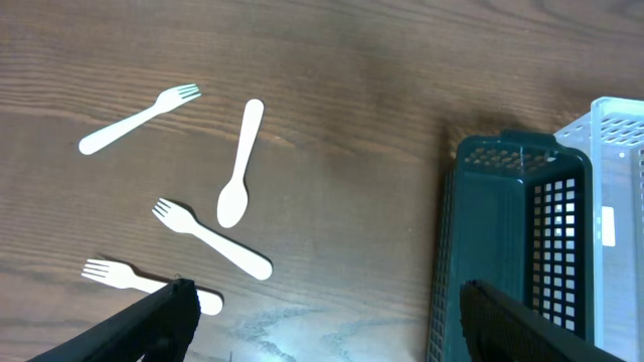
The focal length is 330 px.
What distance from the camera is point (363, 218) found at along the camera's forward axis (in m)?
0.387

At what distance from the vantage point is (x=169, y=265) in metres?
0.377

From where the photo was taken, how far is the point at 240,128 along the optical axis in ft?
1.334

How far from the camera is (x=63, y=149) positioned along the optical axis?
402 millimetres

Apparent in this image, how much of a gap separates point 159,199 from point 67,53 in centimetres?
24.0

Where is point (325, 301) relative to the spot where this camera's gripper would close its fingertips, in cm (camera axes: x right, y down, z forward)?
(0.2, 10.2, 27.5)

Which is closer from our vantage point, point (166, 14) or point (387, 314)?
point (387, 314)

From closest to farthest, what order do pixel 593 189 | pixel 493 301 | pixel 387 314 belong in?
pixel 493 301 → pixel 593 189 → pixel 387 314

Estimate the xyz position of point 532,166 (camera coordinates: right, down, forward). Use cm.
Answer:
(22.5, -1.6, 35.0)

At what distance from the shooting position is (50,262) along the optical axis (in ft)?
1.238

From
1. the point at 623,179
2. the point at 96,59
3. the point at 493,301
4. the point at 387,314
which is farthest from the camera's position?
the point at 96,59

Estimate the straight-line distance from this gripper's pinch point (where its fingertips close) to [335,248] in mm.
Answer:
289

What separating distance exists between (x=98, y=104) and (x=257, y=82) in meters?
0.204

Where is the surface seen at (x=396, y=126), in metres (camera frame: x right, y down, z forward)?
(0.091, -0.069, 0.408)

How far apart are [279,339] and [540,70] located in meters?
0.466

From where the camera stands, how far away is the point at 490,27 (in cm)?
43.4

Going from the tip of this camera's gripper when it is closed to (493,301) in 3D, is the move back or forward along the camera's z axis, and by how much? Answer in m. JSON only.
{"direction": "back", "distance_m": 0.019}

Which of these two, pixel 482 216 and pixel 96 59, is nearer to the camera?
pixel 482 216

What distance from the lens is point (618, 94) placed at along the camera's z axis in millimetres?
416

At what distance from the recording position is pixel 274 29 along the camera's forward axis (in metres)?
0.433

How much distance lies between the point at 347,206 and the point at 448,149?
0.473 ft

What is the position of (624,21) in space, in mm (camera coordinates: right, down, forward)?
(403, -215, 435)

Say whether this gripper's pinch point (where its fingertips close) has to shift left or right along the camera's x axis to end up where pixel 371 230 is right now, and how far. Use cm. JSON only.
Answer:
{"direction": "right", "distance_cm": 5.7}

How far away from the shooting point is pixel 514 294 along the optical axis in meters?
0.370

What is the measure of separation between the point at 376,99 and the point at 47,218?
16.74 inches

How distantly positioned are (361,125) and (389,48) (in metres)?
0.113

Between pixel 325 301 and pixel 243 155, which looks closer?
pixel 325 301
